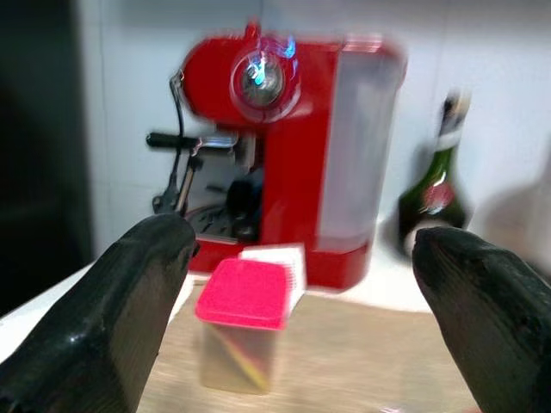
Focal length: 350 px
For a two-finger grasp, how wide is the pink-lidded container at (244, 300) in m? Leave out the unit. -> 0.054
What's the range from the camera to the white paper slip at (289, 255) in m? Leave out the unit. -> 0.401
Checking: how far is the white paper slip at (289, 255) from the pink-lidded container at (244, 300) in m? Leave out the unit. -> 0.157
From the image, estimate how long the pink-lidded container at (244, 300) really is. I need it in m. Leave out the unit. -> 0.102
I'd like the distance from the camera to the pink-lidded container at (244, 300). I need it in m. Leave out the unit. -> 0.249
